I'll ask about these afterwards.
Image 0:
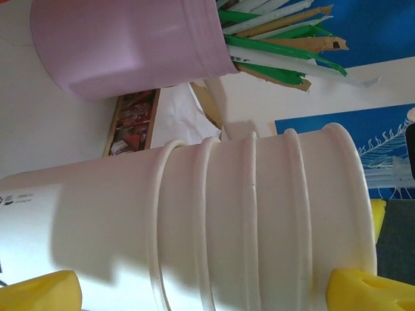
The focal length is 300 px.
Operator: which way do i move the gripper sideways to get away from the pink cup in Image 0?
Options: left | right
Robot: right
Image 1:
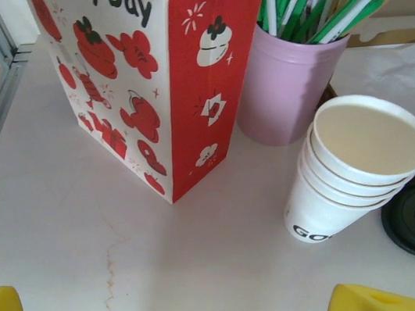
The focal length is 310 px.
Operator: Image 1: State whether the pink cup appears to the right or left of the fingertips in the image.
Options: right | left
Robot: right
